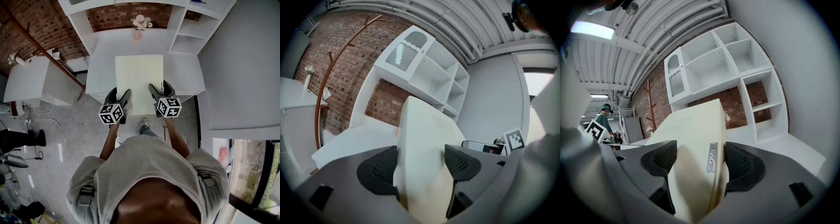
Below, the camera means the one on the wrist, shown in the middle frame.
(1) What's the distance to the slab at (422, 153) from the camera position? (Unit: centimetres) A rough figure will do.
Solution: 8 centimetres
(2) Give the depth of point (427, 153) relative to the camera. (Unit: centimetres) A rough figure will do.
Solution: 9 centimetres
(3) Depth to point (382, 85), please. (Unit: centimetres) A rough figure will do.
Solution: 66 centimetres
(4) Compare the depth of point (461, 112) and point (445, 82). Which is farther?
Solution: Point (461, 112)
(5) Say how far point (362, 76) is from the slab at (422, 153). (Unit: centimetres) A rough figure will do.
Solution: 95 centimetres
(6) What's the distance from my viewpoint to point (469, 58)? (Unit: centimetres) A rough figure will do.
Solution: 94 centimetres
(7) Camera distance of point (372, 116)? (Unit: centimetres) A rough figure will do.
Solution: 67 centimetres
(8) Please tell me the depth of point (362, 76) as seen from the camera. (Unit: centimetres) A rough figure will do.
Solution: 56 centimetres
